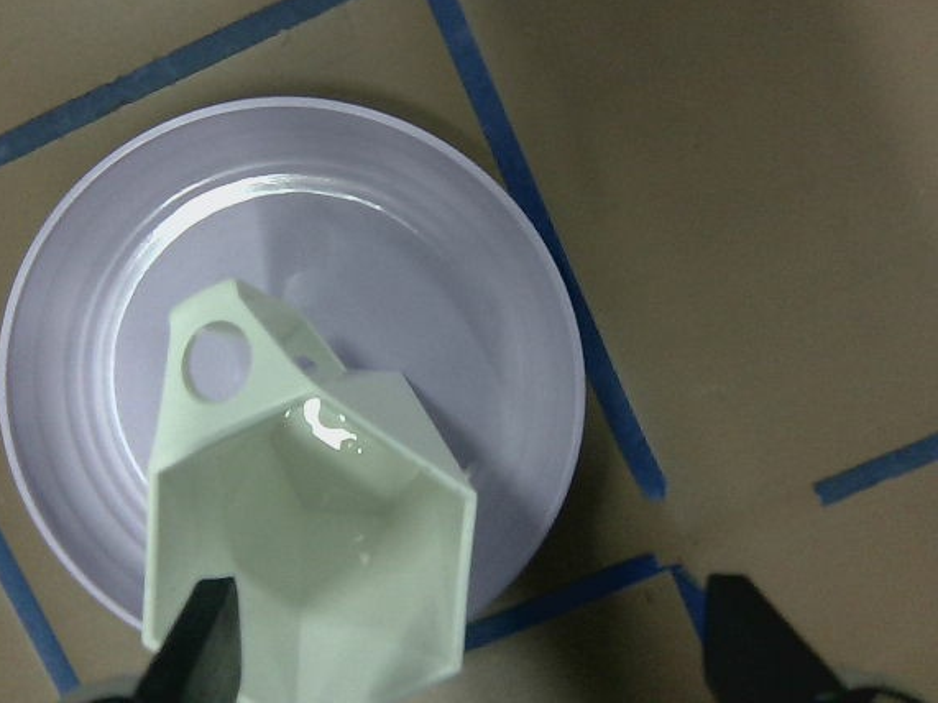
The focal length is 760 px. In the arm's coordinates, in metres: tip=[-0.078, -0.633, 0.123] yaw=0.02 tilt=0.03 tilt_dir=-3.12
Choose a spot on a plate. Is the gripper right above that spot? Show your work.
Plate: at (429, 243)
Going straight down, the gripper lands at: (470, 536)
Error right in the picture ≈ -0.011 m
Error up in the picture ≈ 0.069 m
Picture right, in the arm's axes = (cos(yaw), sin(yaw)) = (cos(0.02), sin(0.02)) = (1.000, 0.020)
Picture up, in the arm's axes = (-sin(yaw), cos(yaw)) = (-0.020, 1.000)
Move = error right · picture right + error up · picture up = -0.011 · (1.000, 0.020) + 0.069 · (-0.020, 1.000) = (-0.012, 0.069) m
Goal = tip + move = (-0.078, -0.633) + (-0.012, 0.069) = (-0.090, -0.564) m
Length of the move = √((-0.012)² + 0.069²) = 0.070 m
Lined up (within 0.02 m)? 0.070 ≥ 0.02, so no
